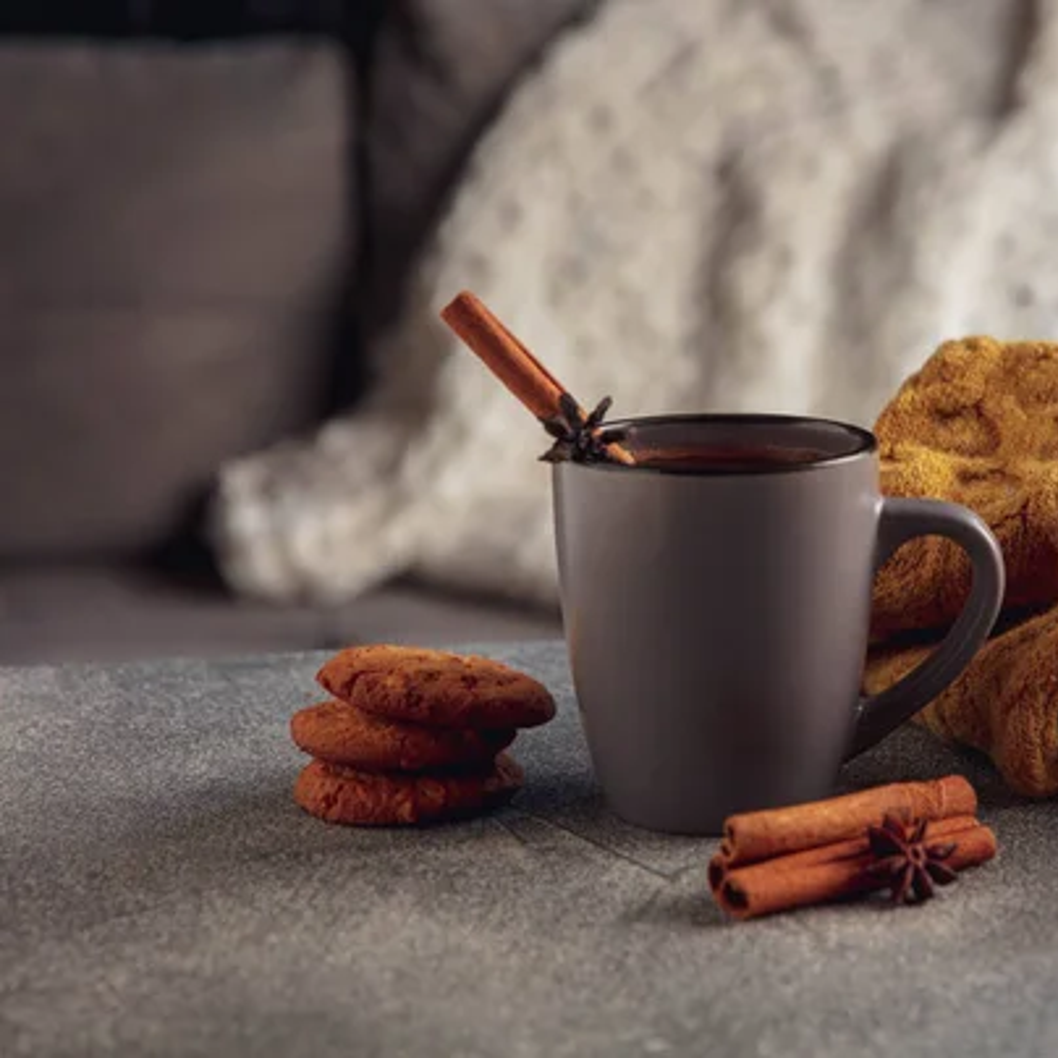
Roughly how far is the cinnamon stick at (834,870) from the mug handle at (959,635) in the actual scene in inches?
Answer: 3.3 inches
What's the camera depth reading for the cinnamon stick at (834,870) in inches?
Answer: 26.4 inches
How far back from the lens is the gray ceramic mug at (742,614) in inches?
Answer: 27.0 inches
Say the depth of the cup rim at (737,422). (Unit: inches)
Answer: 28.6 inches
What depth would a depth sensor at the camera report for the star anise at (910,860) in inches?
Answer: 26.5 inches
Taking depth into account, what's the distance between the gray ceramic mug at (742,614) and the star anise at (910,860) in inches?
Answer: 2.9 inches
Please tell me the depth of the mug handle at (959,635) as seen from the camera. (Unit: inches)
Answer: 28.5 inches
